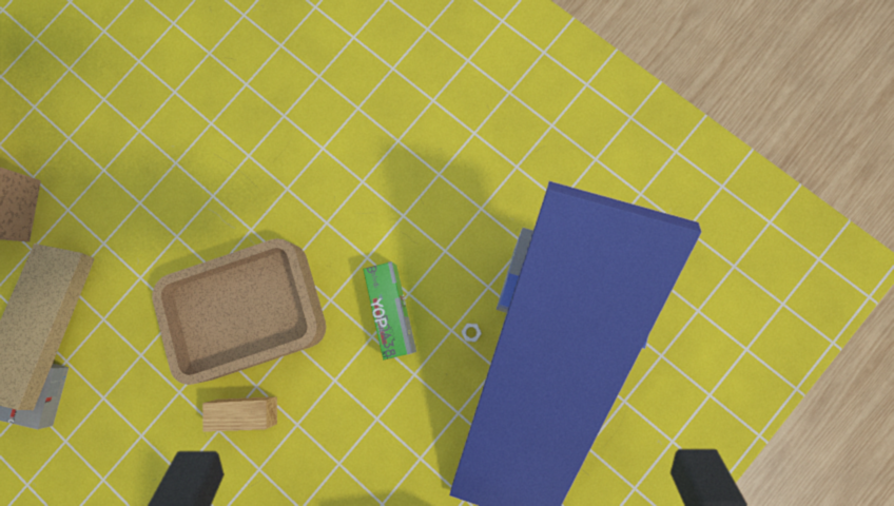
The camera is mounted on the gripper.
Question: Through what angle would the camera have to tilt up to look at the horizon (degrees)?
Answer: 82

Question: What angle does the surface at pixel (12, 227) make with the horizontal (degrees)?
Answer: 90

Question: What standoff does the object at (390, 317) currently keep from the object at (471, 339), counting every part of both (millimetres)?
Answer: 37

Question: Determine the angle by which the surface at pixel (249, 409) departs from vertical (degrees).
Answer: 90

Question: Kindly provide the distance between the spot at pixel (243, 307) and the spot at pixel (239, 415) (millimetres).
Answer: 82

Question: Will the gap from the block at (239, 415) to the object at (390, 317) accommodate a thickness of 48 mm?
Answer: Yep

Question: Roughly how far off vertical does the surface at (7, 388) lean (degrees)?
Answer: 80

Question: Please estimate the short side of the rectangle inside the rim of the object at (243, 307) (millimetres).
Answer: 71

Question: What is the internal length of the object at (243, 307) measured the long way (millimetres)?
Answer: 101

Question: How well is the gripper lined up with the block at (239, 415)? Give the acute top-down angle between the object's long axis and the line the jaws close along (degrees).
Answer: 3

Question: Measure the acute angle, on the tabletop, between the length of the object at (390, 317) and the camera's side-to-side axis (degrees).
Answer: 77

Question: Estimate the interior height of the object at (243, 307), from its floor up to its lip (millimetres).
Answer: 18

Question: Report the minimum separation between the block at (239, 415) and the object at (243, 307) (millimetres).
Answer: 15

